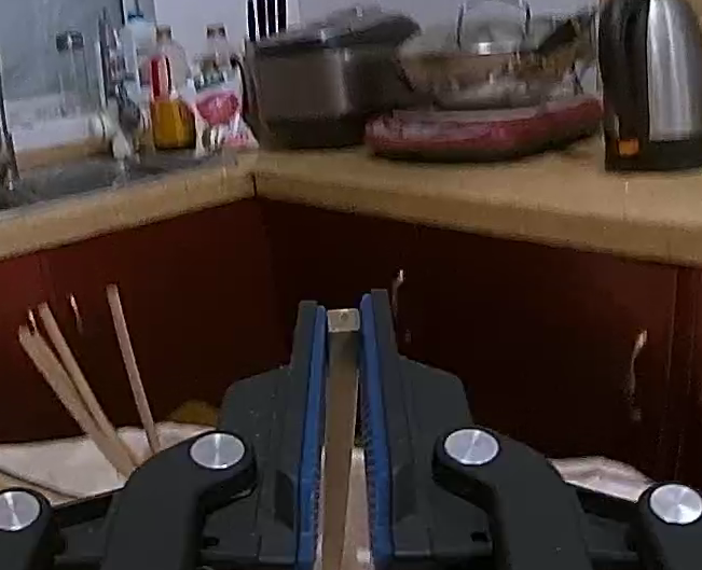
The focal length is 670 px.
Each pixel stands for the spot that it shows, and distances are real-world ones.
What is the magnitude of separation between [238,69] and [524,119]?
69.4cm

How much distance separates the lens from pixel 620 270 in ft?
2.042

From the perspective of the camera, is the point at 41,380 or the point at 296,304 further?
the point at 296,304

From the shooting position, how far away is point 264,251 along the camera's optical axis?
112.0 centimetres

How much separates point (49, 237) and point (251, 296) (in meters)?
0.373

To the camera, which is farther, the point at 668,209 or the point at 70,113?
the point at 70,113

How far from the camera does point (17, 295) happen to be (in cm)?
84.9

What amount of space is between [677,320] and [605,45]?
32.3 cm

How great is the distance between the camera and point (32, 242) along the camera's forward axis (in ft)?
2.765

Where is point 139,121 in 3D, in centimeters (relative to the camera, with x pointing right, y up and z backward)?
(-45.9, 34.3, -134.9)

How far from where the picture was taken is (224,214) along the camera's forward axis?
3.467 ft

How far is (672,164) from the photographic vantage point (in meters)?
0.709

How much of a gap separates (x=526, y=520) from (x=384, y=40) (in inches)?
45.50

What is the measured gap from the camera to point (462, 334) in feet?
2.696

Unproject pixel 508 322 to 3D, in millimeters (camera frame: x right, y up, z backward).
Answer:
(182, -47, -758)

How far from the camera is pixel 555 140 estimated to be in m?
0.930

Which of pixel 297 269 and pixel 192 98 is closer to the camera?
pixel 297 269

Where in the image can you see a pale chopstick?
(336, 506)
